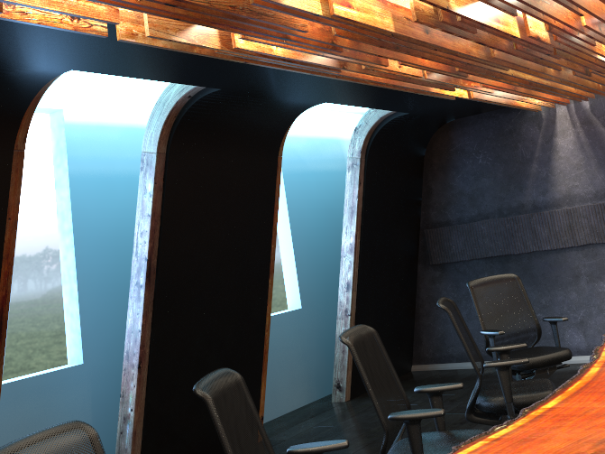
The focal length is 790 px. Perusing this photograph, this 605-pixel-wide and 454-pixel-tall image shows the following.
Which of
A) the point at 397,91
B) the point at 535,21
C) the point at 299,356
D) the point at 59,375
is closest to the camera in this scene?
the point at 535,21

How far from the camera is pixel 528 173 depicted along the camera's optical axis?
9.77m

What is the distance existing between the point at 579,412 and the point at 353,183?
18.6 feet

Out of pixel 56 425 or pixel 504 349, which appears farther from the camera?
pixel 504 349

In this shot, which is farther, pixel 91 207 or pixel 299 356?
pixel 299 356

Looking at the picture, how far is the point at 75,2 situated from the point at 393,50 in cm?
235

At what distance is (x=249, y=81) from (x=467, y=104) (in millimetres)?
3680

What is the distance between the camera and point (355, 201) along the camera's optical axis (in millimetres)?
9272

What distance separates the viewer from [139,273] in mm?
6636

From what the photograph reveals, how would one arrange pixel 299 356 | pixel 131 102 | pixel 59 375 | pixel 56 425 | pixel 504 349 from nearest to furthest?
pixel 56 425 → pixel 504 349 → pixel 59 375 → pixel 131 102 → pixel 299 356

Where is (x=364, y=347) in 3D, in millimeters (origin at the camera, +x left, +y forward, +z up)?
(-354, 4745, -670)

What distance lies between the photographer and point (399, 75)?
6.12 m

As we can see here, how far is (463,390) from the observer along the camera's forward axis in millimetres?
9090

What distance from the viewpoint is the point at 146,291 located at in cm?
662

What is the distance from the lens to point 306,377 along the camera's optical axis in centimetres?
978

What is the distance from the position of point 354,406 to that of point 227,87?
439 centimetres

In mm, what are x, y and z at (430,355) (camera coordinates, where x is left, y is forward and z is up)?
(-1644, 10710, -1600)

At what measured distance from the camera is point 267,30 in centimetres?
435

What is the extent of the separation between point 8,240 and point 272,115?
2.78 meters

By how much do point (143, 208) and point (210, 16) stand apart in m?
2.91

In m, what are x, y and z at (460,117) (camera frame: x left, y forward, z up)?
(-2.04, 10.14, 1.39)

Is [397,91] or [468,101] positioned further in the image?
[468,101]

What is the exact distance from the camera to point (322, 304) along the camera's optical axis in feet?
33.7
